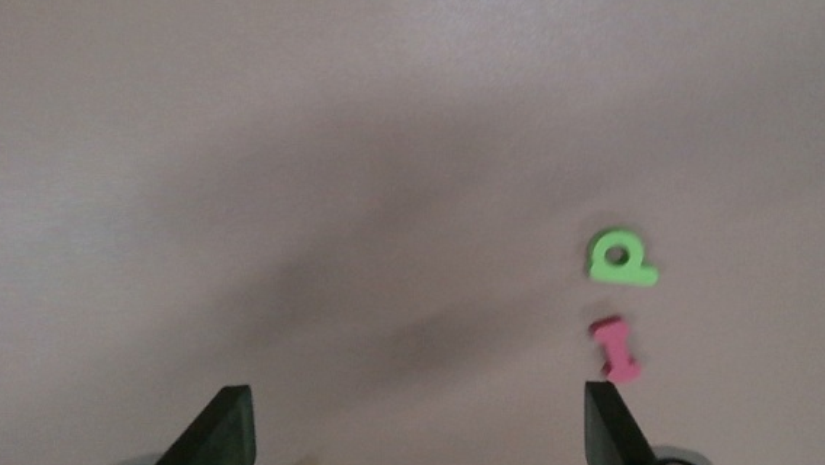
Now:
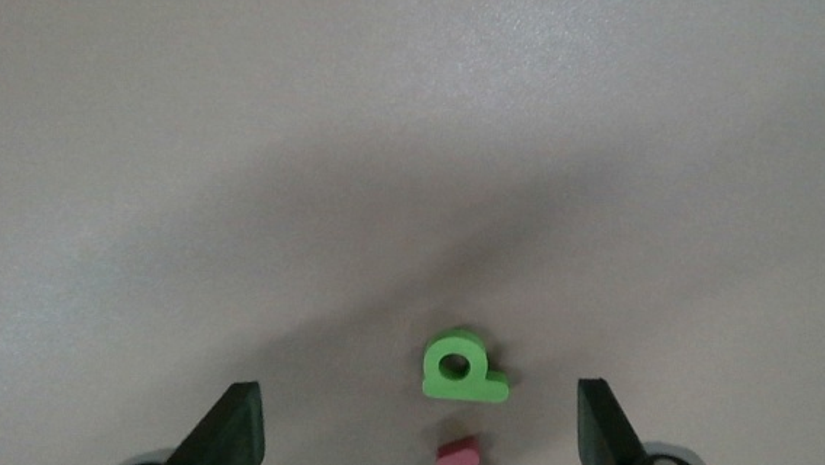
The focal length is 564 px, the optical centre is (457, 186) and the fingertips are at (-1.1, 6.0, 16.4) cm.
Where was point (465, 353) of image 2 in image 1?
[626, 245]
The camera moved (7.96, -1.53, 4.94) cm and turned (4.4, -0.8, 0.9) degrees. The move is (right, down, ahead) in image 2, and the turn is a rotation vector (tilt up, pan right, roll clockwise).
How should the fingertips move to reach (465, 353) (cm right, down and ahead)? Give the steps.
Same point in image 1: (626, 245)
Lens distortion: small
With the camera's turn undone = (626, 245) rotated by (-4.4, 0.8, -0.9) degrees = (638, 287)
Disparity in x = 638 - 465 = 173 px
Pixels from centre = 638 - 457 = 181 px
Depth = (focal length * move right - pixels from centre * move ahead) / disparity = (564 * 7.96 - 181 * 4.94) / 173 = (4489.44 - 894.14) / 173 = 3595.3 / 173 = 20.8 cm
Right of the camera = (x - centre x) * depth / focal length = (465 - 457) * 20.8 / 564 = 0.3 cm
Down from the camera = (y - centre y) * depth / focal length = (353 - 186) * 20.8 / 564 = 6.2 cm
Offset = (right, down, depth) - fingertips = (0.3, 6.2, 20.8) - (-1.1, 6.0, 16.4) = (1.4, 0.2, 4.4) cm
If I closed now, would that point be between the fingertips? no
